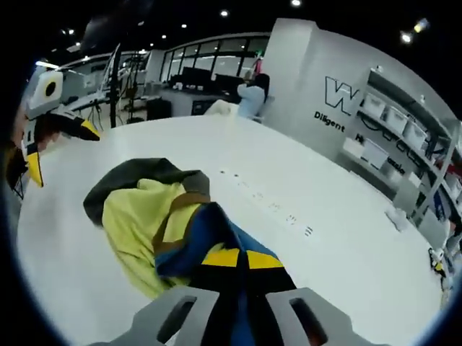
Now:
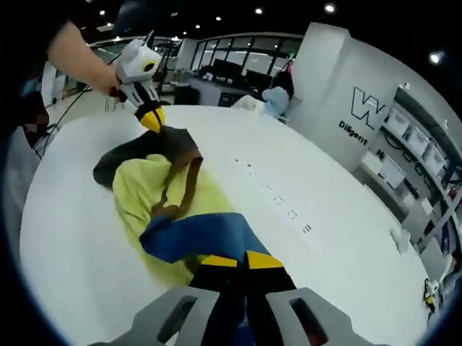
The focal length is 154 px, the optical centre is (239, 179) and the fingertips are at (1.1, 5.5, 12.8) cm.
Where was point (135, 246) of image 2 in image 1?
[138, 288]
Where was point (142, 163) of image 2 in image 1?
[130, 193]
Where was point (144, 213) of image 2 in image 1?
[140, 249]
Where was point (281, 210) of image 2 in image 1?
[278, 217]
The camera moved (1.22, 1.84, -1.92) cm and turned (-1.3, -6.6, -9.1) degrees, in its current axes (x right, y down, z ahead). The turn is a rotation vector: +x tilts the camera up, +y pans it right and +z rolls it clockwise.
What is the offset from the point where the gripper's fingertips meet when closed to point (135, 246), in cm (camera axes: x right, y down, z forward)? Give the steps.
Match in image 1: (138, 288)
Lens distortion: too large to triangulate
Estimated depth ~ 15.2 cm
Right of the camera ~ -13.7 cm
Down from the camera ~ 8.8 cm
Offset = (right, down, depth) - fingertips = (-13.7, 8.8, 15.2) - (1.1, 5.5, 12.8) = (-14.8, 3.3, 2.4) cm
Between the fingers? no
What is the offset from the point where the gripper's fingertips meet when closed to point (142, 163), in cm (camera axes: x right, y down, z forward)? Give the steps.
Match in image 1: (130, 193)
Lens distortion: too large to triangulate
Estimated depth ~ 19.0 cm
Right of the camera ~ -14.1 cm
Down from the camera ~ -2.3 cm
Offset = (right, down, depth) - fingertips = (-14.1, -2.3, 19.0) - (1.1, 5.5, 12.8) = (-15.2, -7.8, 6.2) cm
Between the fingers? no
